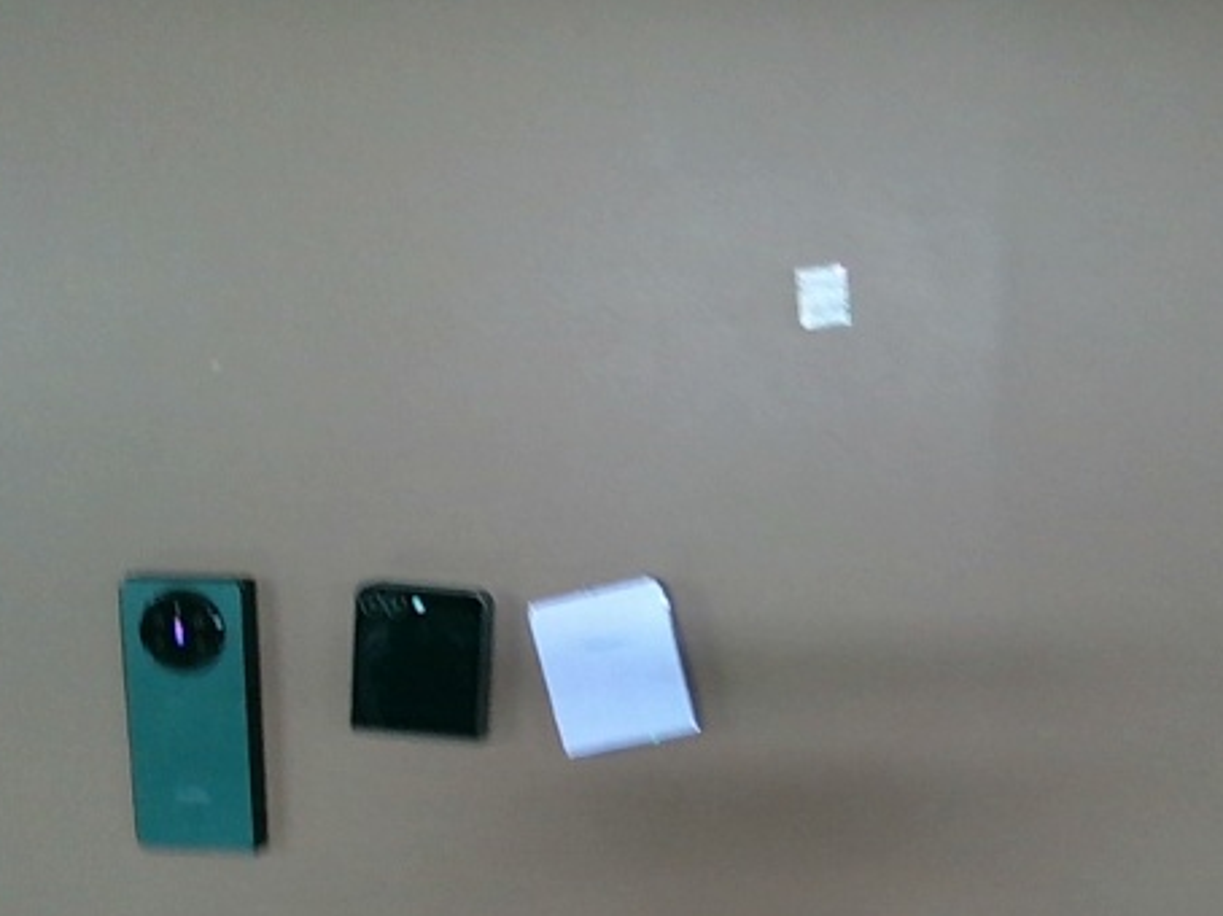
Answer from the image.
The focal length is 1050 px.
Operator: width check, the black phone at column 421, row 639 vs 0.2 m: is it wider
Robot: no
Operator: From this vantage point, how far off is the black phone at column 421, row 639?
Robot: 0.56 m
